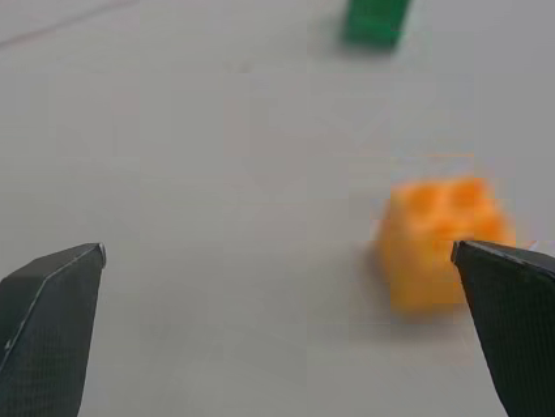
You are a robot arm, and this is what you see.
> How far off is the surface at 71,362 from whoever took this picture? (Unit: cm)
7.7
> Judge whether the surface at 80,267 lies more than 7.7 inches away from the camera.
no
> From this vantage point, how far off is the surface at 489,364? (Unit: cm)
9.2
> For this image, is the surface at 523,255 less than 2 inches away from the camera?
no
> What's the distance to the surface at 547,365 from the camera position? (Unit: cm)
7.7
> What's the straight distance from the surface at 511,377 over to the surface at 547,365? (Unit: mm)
9
